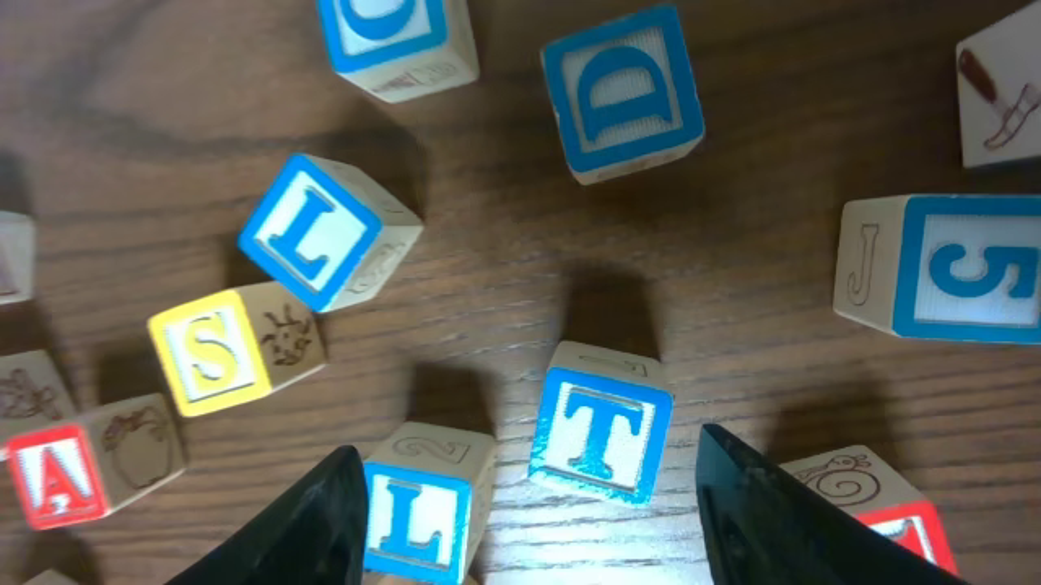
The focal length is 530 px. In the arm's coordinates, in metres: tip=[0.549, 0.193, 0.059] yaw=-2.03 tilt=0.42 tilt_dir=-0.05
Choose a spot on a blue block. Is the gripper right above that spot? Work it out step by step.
Blue block: at (605, 415)
Going straight down, the gripper lands at: (538, 428)
Error right in the image ≈ 0.016 m
Error up in the image ≈ 0.004 m
Image right, in the arm's axes = (cos(yaw), sin(yaw)) = (cos(-2.03), sin(-2.03)) = (-0.443, -0.896)
Image up, in the arm's axes = (-sin(yaw), cos(yaw)) = (0.896, -0.443)
Move = error right × image right + error up × image up = 0.016 × (-0.443, -0.896) + 0.004 × (0.896, -0.443) = (-0.004, -0.016) m
Target = tip + move = (0.549, 0.193) + (-0.004, -0.016) = (0.545, 0.177) m
Distance to move = √((-0.004)² + (-0.016)²) = 0.016 m
Lined up (within 0.02 m)? 0.016 < 0.02, so yes
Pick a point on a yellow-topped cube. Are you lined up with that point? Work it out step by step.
Yellow-topped cube: at (236, 340)
Going straight down, the gripper lands at: (538, 428)
Error right in the image ≈ -0.080 m
Error up in the image ≈ 0.018 m
Image right, in the arm's axes = (cos(yaw), sin(yaw)) = (cos(-2.03), sin(-2.03)) = (-0.443, -0.896)
Image up, in the arm's axes = (-sin(yaw), cos(yaw)) = (0.896, -0.443)
Move = error right × image right + error up × image up = -0.080 × (-0.443, -0.896) + 0.018 × (0.896, -0.443) = (0.052, 0.064) m
Target = tip + move = (0.549, 0.193) + (0.052, 0.064) = (0.601, 0.257) m
Distance to move = √(0.052² + 0.064²) = 0.082 m
Lined up (within 0.02 m)? 0.082 ≥ 0.02, so no
